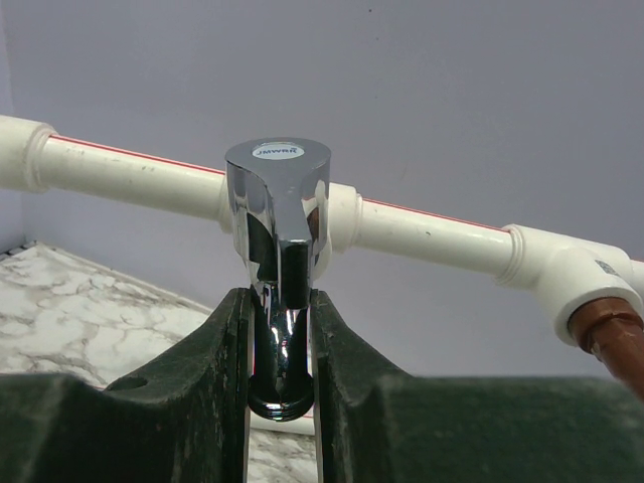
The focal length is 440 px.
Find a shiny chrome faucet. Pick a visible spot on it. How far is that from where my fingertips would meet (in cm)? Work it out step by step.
Where the fingertips would meet: at (282, 299), depth ≈ 14.9 cm
Shiny chrome faucet: at (279, 165), depth ≈ 11.9 cm
Forward = object depth − fingertip depth = 11.9 − 14.9 = -3.0 cm
Right of the fingertips ≈ 0.0 cm
Down from the fingertips ≈ -4.0 cm
Distance = √(forward² + right² + down²) = √((-3.0)² + 0.0² + (-4.0)²) = 5.0 cm
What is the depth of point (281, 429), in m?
0.557
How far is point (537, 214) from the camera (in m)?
0.521
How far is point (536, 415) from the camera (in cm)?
3.2
